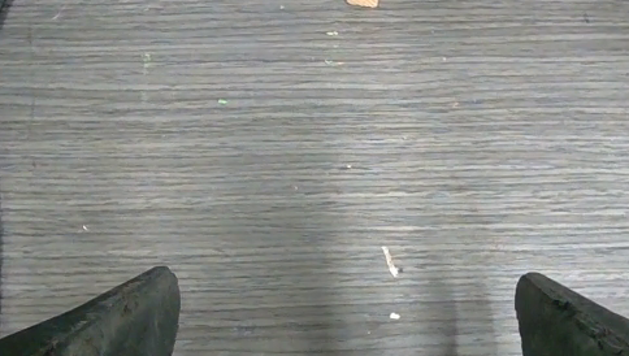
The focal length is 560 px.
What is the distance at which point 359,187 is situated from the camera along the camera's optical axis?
0.189 meters

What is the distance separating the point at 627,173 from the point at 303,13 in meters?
0.131

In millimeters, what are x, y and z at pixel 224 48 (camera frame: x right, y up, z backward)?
(-33, 47, -212)

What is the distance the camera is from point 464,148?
19.3 centimetres

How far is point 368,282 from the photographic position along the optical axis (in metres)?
0.176

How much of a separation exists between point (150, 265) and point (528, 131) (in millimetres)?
136

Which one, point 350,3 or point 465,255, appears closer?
point 465,255

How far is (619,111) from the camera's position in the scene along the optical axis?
0.197 meters

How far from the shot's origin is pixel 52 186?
0.635 ft

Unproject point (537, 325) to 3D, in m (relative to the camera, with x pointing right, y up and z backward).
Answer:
(0.052, -0.035, -0.126)

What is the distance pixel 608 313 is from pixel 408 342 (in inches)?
2.90

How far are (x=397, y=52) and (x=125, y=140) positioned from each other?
0.102 meters

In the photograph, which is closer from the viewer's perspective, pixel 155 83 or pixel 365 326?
pixel 365 326

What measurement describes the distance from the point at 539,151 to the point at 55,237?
0.541 ft

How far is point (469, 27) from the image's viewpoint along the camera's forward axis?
0.698 ft

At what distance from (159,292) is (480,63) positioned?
5.53 inches

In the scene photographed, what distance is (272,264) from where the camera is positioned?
7.09 inches

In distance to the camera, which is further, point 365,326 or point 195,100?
point 195,100

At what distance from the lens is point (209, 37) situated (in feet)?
0.704

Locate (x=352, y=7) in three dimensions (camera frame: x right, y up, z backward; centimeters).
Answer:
(1.5, 6.5, -21.8)

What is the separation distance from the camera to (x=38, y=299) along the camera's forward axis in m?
0.179
